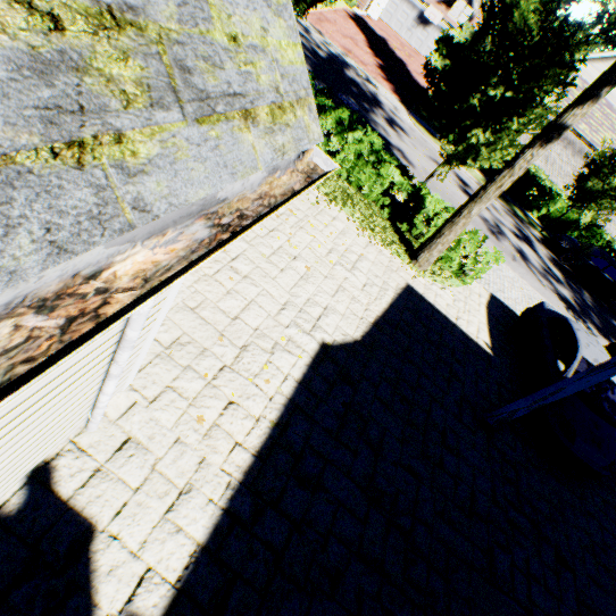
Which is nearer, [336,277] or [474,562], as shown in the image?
[474,562]

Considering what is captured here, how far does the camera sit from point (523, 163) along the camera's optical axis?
27.7 feet

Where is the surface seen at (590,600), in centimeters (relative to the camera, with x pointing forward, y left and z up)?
(643, -480, -496)

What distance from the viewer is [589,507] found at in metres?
8.05

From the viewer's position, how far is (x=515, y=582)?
577cm

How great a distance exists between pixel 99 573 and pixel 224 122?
12.8 feet

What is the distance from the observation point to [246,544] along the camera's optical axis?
13.3 feet

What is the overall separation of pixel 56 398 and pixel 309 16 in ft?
99.3

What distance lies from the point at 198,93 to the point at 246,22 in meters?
0.66

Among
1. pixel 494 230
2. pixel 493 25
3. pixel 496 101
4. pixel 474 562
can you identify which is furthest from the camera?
pixel 493 25

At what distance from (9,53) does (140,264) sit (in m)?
0.70

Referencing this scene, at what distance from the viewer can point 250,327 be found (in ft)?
19.1

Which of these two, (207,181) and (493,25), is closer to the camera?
(207,181)

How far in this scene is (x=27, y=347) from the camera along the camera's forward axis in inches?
40.4

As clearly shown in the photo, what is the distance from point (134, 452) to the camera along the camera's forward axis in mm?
3959

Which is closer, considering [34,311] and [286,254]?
[34,311]

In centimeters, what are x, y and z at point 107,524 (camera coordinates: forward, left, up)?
(350, 190, -205)

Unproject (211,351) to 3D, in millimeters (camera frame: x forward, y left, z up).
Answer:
(5192, 1370, -615)

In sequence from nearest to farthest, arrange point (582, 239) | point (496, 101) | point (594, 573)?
point (594, 573) → point (496, 101) → point (582, 239)

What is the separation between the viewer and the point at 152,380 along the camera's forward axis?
4507 mm

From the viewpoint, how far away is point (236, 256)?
6622mm

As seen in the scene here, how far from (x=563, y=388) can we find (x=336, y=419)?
424 centimetres

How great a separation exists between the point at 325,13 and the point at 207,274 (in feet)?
98.6
